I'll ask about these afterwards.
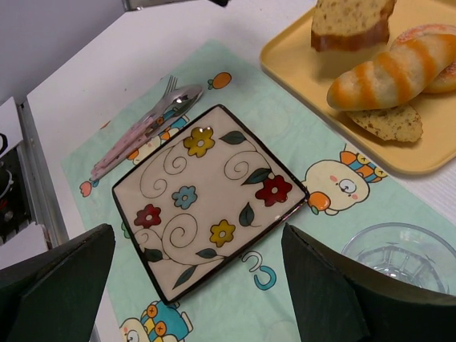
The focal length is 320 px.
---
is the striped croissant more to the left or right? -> right
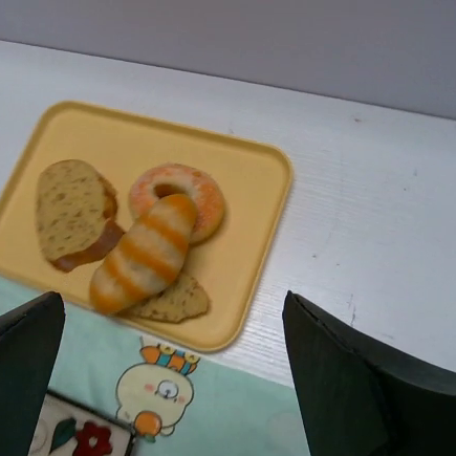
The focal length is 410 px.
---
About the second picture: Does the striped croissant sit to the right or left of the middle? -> left
